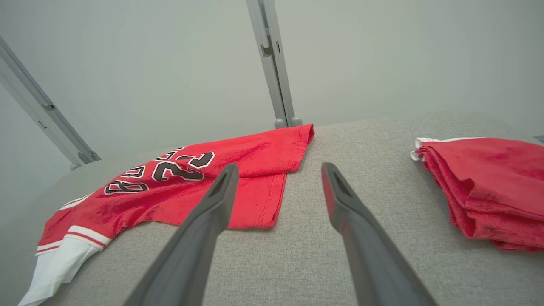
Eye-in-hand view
1. Camera distance of the spot at (267, 134)? [mm]
Its depth is about 399 millimetres.
2. How far from the camera would you say the spot at (129, 148) is? [mm]
The depth is 1004 millimetres.
3. Between the spot at (81, 213) and the spot at (500, 119), which is at greater depth?
Looks like the spot at (500, 119).
4. Is distance camera to the spot at (175, 10) smaller than 1000 millimetres? Reply YES or NO.
YES
